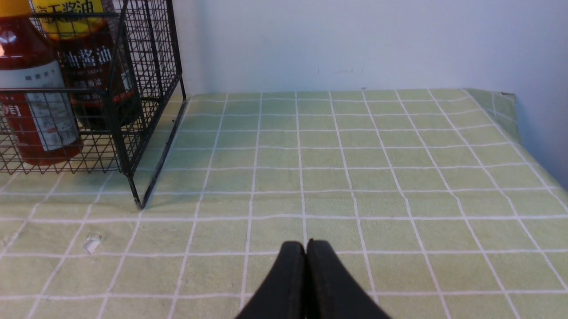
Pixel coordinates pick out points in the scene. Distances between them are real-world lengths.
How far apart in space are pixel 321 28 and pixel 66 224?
1.253 ft

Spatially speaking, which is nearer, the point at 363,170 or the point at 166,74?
the point at 363,170

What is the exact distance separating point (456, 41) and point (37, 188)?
54.2cm

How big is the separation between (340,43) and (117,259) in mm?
391

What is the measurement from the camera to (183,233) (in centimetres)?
35.2

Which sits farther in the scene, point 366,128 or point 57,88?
point 366,128

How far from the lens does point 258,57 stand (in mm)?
558

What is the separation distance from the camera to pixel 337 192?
0.40m

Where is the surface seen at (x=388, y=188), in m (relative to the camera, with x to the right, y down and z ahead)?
(0.095, 0.021, 0.402)

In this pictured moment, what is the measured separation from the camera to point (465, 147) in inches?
18.19

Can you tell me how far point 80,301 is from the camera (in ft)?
0.96

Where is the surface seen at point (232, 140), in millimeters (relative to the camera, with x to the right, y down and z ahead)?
(-72, -32, 479)

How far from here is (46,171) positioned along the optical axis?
0.42 meters

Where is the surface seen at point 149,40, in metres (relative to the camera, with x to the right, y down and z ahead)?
(-0.157, -0.139, 0.445)

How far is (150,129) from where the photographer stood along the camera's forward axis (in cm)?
41.2

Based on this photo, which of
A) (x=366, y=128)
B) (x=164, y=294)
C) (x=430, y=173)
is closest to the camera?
(x=164, y=294)

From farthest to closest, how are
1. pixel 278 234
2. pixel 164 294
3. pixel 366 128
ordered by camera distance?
pixel 366 128
pixel 278 234
pixel 164 294

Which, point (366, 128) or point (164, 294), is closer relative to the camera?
point (164, 294)

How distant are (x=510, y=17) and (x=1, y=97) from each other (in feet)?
1.94

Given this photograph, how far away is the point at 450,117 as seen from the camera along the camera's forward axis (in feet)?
1.71

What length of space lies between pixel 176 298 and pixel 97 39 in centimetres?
23.9

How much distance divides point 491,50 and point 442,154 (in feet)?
0.72

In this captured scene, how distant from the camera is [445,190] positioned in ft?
1.31
